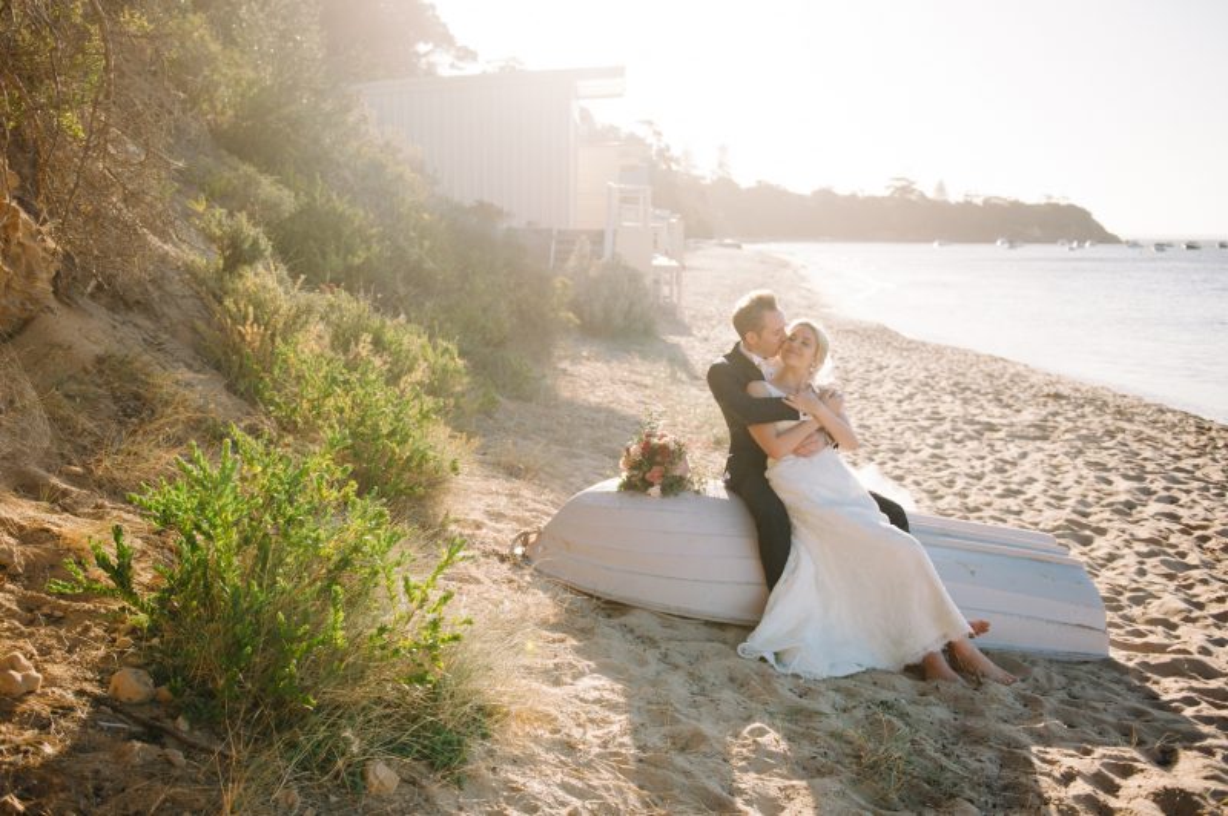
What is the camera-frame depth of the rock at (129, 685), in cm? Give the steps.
Edge pixels: (108, 686), (154, 686)
True size across the line of sight ≈ 13.4 cm
Size in pixels = 154 − 108 = 46 px
Focal length ≈ 800 px
Distance from the camera = focal length × true size / size in pixels = 800 × 13.4 / 46 = 233.0 cm
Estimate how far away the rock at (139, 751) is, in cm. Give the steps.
Edge pixels: (118, 753), (161, 753)
True size across the line of sight ≈ 11.4 cm
Size in pixels = 161 − 118 = 43 px
Distance from the camera = focal length × true size / size in pixels = 800 × 11.4 / 43 = 212.1 cm
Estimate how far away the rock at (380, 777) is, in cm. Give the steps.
Edge pixels: (364, 779), (400, 779)
True size across the line of sight ≈ 10.6 cm
Size in pixels = 400 − 364 = 36 px
Distance from the camera = focal length × true size / size in pixels = 800 × 10.6 / 36 = 235.6 cm
